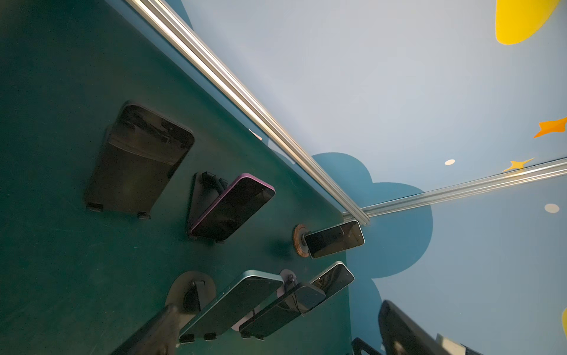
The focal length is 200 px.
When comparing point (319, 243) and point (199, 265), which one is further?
point (319, 243)

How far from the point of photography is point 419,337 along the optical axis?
0.220ft

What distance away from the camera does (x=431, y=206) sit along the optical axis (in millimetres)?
714

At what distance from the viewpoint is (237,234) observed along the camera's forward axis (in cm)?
41.9

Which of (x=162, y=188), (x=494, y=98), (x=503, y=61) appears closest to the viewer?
(x=162, y=188)

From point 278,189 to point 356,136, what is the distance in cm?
25.3

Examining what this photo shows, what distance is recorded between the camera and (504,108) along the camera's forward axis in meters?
0.433

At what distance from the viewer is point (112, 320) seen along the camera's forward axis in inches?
9.63

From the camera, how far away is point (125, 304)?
0.257 m

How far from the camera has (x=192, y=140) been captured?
22.6 centimetres

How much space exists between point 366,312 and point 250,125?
0.720 m

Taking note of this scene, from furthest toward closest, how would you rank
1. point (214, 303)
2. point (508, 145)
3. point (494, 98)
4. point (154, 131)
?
point (508, 145), point (494, 98), point (214, 303), point (154, 131)

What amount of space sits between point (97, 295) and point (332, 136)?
0.542 metres

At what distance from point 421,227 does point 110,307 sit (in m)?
0.861

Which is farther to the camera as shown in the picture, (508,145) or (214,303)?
(508,145)

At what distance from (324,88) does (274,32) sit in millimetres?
143

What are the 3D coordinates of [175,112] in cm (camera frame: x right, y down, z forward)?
(-19.8, -15.0, 38.0)

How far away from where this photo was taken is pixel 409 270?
690 millimetres

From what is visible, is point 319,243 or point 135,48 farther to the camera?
point 319,243

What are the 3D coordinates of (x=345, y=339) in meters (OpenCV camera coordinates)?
(0.220, 0.439, 0.654)

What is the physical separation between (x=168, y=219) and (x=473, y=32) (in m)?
0.580

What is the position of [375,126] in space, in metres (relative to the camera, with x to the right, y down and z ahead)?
(0.244, -0.165, 0.502)

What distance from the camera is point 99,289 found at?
243 millimetres
